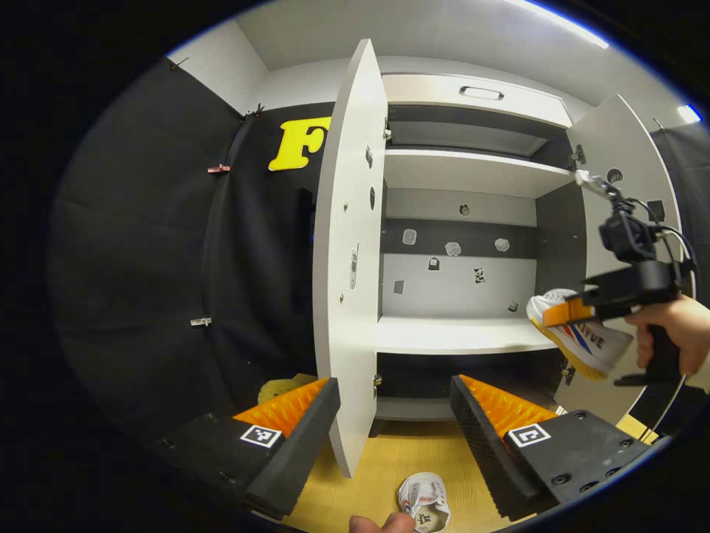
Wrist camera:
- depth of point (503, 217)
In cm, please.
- It's roughly 63.0 centimeters from the lens.
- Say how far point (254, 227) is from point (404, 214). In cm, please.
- 58.4 centimeters or so.
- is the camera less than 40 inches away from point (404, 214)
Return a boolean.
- True
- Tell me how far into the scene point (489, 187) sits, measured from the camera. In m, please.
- The camera is 0.575 meters from point (489, 187).
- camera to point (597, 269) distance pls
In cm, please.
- 29.0 centimeters, roughly.
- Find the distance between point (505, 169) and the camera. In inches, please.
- 16.9 inches, roughly.
